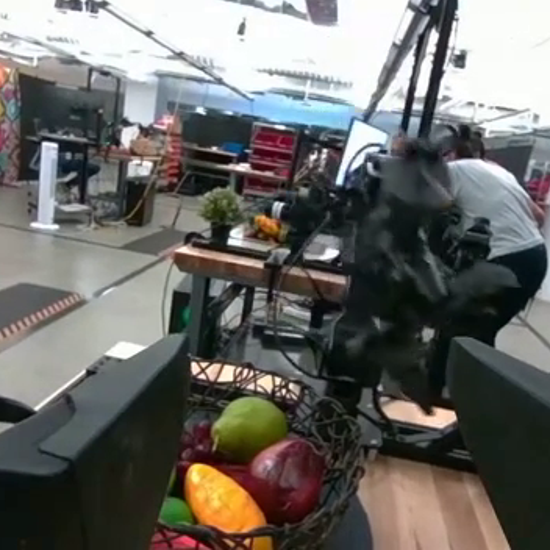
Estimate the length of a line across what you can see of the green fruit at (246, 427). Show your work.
Actual size ≈ 7.9 cm
Edges: (215, 449), (275, 408)
Size in pixels = √((275 − 215)² + (449 − 408)²) = 73 px
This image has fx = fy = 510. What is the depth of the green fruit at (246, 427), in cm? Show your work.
Distance = focal length × actual size ÷ size in pixels = 510 × 7.9 ÷ 73 = 55.2 cm
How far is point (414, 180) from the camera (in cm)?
53.5
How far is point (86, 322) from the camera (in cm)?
314.2
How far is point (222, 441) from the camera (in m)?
0.547
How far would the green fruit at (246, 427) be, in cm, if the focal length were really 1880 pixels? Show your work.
Distance = focal length × actual size ÷ size in pixels = 1880 × 7.9 ÷ 73 = 203.5 cm
